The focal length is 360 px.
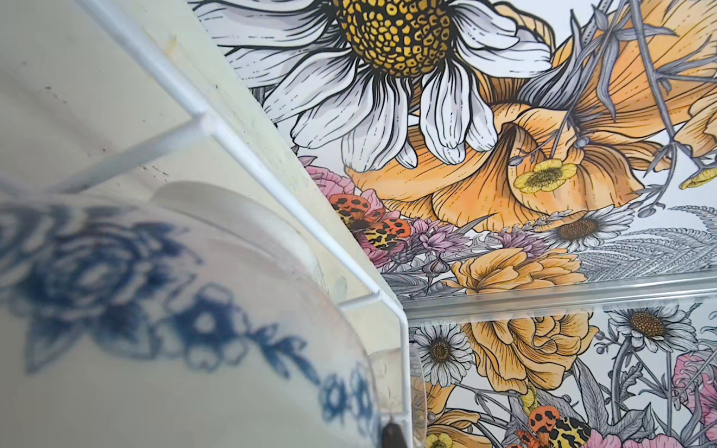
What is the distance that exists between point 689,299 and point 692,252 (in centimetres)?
10.8

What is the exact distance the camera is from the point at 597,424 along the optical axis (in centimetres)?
57.6

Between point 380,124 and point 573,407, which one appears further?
point 573,407

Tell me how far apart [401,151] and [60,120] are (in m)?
0.290

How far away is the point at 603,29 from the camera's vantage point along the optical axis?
0.920 ft

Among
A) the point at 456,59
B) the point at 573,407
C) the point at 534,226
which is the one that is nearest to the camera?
the point at 456,59

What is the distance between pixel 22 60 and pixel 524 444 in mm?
737

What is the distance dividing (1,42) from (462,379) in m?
0.718

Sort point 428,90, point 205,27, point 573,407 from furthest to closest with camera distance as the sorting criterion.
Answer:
point 573,407
point 428,90
point 205,27

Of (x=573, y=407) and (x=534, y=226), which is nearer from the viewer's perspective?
(x=534, y=226)

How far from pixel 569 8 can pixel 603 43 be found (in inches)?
1.85

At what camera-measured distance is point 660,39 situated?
28.5 cm

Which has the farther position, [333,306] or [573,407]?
[573,407]

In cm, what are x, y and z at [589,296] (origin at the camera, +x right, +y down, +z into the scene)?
(42.5, 12.5, 65.3)

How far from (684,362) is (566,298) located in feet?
0.627

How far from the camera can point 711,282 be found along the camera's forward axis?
0.583m

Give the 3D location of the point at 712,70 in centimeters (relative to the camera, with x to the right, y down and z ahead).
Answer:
(30.1, -12.1, 30.6)

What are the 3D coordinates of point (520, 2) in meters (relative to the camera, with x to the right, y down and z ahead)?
(0.117, -0.149, 0.267)

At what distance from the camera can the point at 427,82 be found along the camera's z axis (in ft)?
1.056

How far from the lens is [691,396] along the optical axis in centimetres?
54.9

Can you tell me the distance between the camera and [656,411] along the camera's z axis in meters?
0.556

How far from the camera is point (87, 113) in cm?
17.5

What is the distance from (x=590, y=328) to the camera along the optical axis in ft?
2.110
